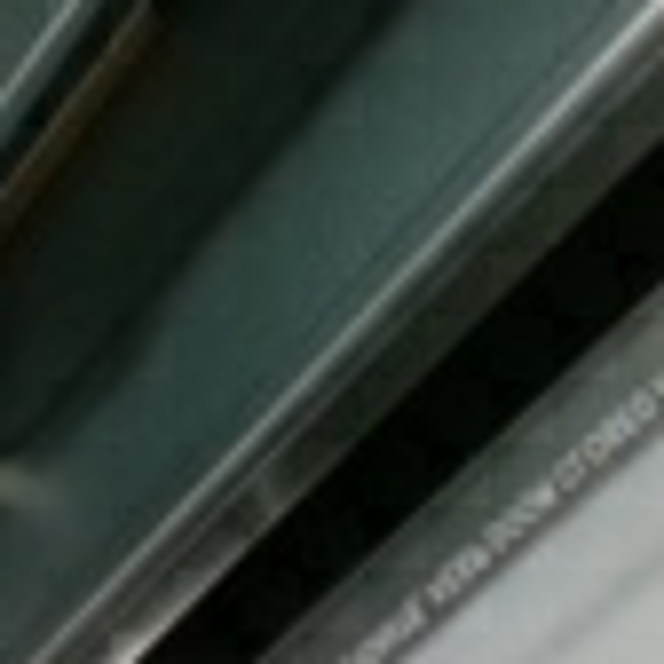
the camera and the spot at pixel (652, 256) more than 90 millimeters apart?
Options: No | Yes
Yes
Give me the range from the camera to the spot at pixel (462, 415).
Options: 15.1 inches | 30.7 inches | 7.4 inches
7.4 inches
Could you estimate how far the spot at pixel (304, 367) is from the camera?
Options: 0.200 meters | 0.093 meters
0.200 meters
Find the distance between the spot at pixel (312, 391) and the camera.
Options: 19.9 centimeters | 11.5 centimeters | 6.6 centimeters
19.9 centimeters
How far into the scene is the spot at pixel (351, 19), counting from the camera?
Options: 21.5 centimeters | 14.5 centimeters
21.5 centimeters
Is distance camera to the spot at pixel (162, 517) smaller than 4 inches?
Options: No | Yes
No
